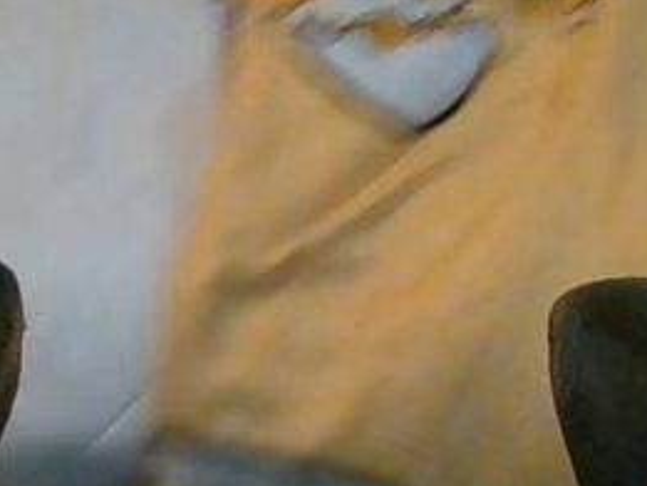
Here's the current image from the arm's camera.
larger camera distance the point at (316, 177) or the point at (53, 402): The point at (316, 177)
the point at (534, 35) depth estimate: 0.624 m
the point at (53, 462) distance from viewpoint: 0.399 m
the point at (618, 430) depth from viewpoint: 0.093 m
